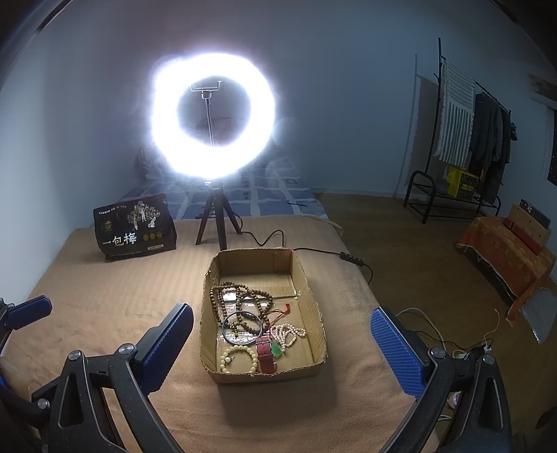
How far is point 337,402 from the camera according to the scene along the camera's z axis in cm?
24.3

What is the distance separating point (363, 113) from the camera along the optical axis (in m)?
1.506

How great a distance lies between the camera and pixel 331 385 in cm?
26.9

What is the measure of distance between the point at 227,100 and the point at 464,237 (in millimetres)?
2028

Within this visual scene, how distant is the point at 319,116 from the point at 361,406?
182.3 centimetres

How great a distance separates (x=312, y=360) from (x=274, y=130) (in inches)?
65.77

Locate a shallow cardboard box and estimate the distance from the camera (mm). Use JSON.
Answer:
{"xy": [315, 303], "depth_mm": 336}

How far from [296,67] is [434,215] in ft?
5.796

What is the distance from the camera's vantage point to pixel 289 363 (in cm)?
29.6

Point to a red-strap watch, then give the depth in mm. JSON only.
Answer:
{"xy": [265, 355], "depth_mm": 253}

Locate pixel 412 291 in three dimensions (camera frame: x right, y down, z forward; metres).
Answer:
(0.643, 0.241, 0.885)

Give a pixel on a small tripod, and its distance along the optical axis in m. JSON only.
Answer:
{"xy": [220, 222], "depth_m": 0.498}

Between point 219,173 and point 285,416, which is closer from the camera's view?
point 285,416

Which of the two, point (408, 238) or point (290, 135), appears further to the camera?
point (290, 135)

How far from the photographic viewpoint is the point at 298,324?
0.364 meters

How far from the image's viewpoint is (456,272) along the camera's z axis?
98.9cm

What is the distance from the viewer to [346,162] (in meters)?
1.773

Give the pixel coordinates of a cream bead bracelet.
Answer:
(236, 357)

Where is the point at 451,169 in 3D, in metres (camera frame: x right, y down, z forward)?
(1.613, -0.681, 1.450)

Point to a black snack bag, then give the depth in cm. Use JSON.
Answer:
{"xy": [134, 226], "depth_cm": 47.4}

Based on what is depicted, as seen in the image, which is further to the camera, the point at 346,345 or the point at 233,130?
the point at 233,130

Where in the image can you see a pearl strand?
(287, 332)

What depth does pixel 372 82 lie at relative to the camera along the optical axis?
133.2cm
